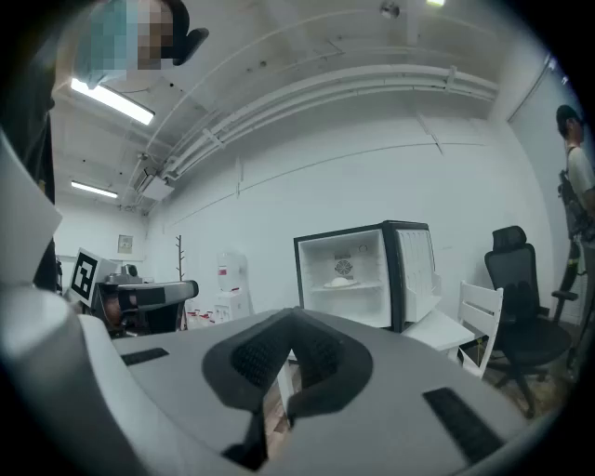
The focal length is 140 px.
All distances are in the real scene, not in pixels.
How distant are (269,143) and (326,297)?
2023mm

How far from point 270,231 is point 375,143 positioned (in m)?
1.498

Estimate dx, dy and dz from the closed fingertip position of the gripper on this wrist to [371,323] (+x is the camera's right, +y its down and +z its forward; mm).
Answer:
(344, 313, 408)

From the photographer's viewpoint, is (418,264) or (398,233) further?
(418,264)

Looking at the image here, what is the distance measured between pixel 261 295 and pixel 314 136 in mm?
1980

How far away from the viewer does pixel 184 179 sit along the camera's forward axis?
8.482 ft

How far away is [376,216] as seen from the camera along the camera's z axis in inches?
44.67

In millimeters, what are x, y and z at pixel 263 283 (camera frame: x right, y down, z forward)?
(-334, 475, 1470)

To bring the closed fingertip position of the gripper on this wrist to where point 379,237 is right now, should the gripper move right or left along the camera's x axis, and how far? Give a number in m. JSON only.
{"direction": "right", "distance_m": 0.366}

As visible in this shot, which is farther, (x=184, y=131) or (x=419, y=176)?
(x=184, y=131)

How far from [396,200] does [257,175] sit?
5.307ft

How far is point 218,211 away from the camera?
1.907 m

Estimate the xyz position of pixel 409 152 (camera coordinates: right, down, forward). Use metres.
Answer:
(1.179, -0.897, 1.055)

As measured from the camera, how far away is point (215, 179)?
2.072m

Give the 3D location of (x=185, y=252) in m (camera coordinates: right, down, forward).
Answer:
(-1.936, 0.230, 2.126)

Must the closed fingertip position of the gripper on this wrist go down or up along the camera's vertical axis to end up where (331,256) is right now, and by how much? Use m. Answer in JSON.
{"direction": "down", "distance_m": 0.044}

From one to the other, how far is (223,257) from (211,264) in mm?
600

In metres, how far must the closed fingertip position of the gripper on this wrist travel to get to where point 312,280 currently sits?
0.703

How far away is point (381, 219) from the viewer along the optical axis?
1115mm

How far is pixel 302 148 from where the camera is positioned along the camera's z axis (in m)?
1.525

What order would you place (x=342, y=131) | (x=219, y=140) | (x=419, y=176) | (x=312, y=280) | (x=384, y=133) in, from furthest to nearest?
(x=219, y=140) > (x=342, y=131) > (x=384, y=133) > (x=419, y=176) > (x=312, y=280)

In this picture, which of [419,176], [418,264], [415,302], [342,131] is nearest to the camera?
[415,302]

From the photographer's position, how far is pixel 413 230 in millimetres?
550

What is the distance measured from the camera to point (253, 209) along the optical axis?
65.29 inches

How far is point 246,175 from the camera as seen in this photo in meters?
1.800

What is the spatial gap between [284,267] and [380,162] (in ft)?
4.763

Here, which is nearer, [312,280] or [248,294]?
[312,280]
